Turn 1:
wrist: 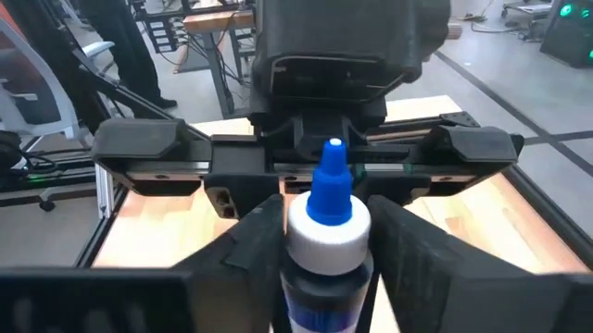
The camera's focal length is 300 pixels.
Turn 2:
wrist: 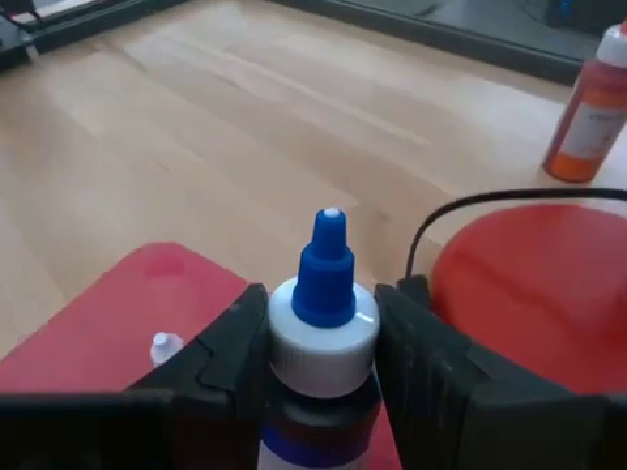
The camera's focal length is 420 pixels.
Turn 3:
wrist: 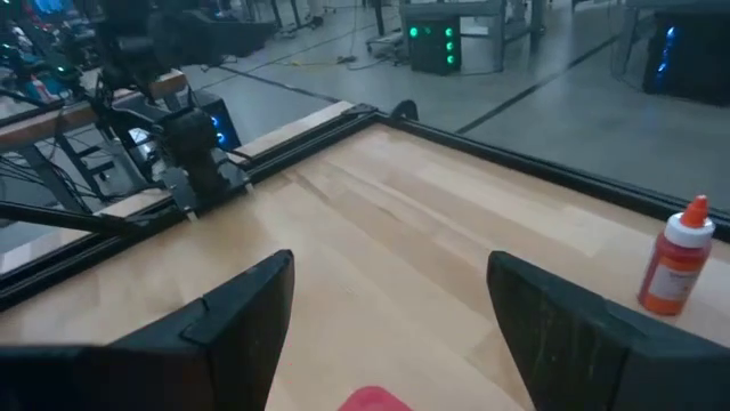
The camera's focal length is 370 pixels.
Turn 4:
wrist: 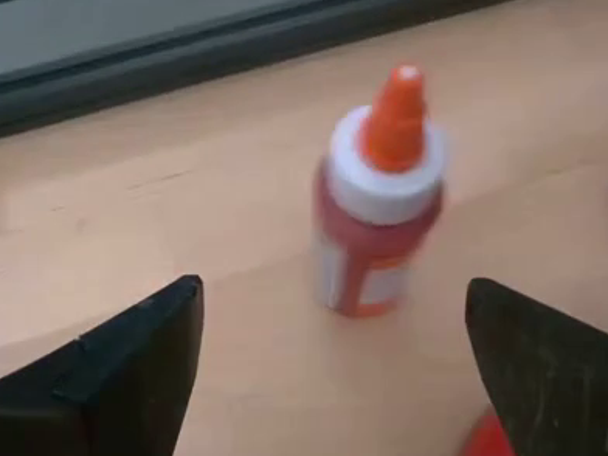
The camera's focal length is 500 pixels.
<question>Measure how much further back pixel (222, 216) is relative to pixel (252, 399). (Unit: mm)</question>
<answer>roughly 29 millimetres</answer>
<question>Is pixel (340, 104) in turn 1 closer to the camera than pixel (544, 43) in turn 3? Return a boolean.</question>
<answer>true</answer>
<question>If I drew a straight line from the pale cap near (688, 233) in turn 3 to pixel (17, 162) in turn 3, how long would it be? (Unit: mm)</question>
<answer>roughly 2165 millimetres</answer>
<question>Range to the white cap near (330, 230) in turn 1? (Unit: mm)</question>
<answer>roughly 89 millimetres</answer>
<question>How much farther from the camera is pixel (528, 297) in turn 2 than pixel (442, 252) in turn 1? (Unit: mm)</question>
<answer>138 millimetres</answer>
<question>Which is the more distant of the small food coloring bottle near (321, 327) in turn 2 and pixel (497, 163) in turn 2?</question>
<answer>pixel (497, 163) in turn 2</answer>
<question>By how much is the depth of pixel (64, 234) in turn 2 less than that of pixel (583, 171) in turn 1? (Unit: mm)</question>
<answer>1464 millimetres</answer>
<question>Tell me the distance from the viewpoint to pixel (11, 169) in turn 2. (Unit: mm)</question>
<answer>roughly 348 millimetres</answer>
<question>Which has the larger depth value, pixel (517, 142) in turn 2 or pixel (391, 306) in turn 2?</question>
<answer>pixel (517, 142) in turn 2</answer>
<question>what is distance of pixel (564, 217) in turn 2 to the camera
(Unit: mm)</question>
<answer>roughly 241 millimetres</answer>
